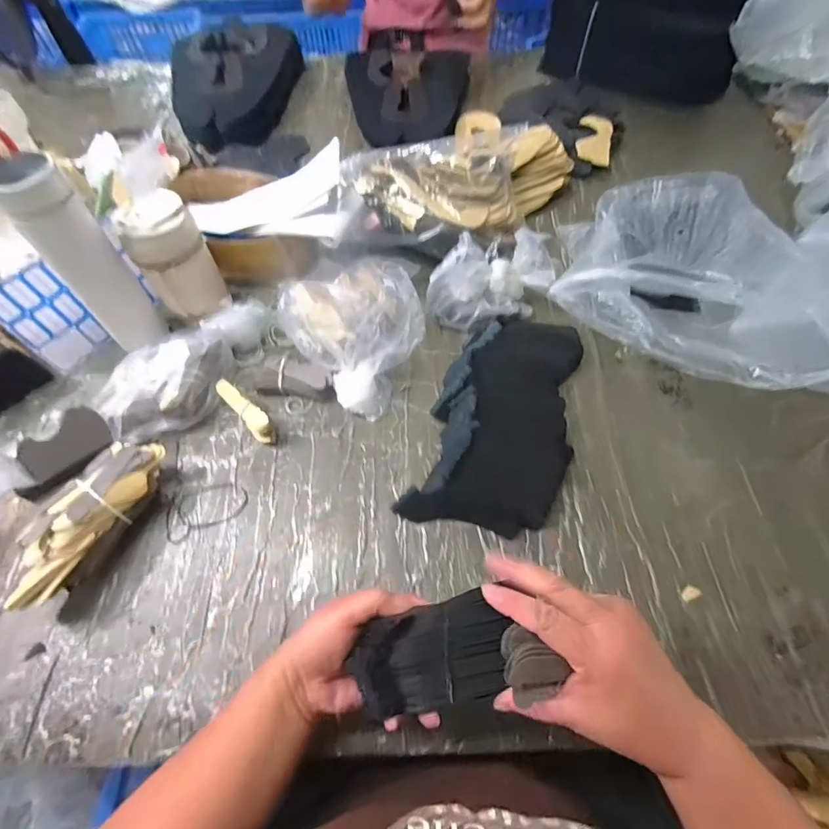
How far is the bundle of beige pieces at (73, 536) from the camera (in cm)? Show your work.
Edges: (160, 444), (3, 609)
True span ≈ 22.8 cm
Apparent span = √((160 - 3)² + (609 - 444)²) = 228 px
Focal length ≈ 430 px
Distance from the camera = focal length × true span / apparent span = 430 × 22.8 / 228 = 43.0 cm
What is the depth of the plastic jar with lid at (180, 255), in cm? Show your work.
Edges: (139, 198), (206, 317)
True span ≈ 16.6 cm
Apparent span = √((206 - 139)² + (317 - 198)²) = 137 px
Distance from the camera = focal length × true span / apparent span = 430 × 16.6 / 137 = 52.1 cm
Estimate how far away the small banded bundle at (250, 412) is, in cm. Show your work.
Edges: (221, 379), (275, 443)
True span ≈ 9.7 cm
Apparent span = √((275 - 221)² + (443 - 379)²) = 84 px
Distance from the camera = focal length × true span / apparent span = 430 × 9.7 / 84 = 49.7 cm
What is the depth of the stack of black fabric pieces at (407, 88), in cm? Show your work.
Edges: (345, 81), (469, 81)
True span ≈ 24.5 cm
Apparent span = 469 - 345 = 124 px
Distance from the camera = focal length × true span / apparent span = 430 × 24.5 / 124 = 85.0 cm
